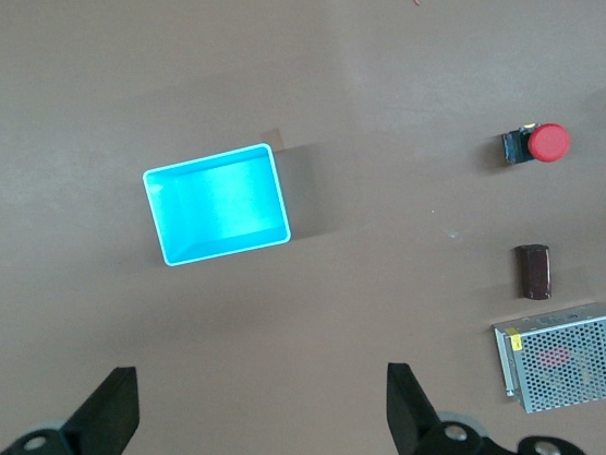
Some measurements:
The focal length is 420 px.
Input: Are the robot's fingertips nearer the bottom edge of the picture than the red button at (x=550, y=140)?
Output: Yes.
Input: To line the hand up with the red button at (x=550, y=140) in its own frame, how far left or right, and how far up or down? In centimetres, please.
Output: Right: 26.9 centimetres and up: 11.4 centimetres.
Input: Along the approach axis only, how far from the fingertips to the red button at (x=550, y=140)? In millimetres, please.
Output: Approx. 265 millimetres.
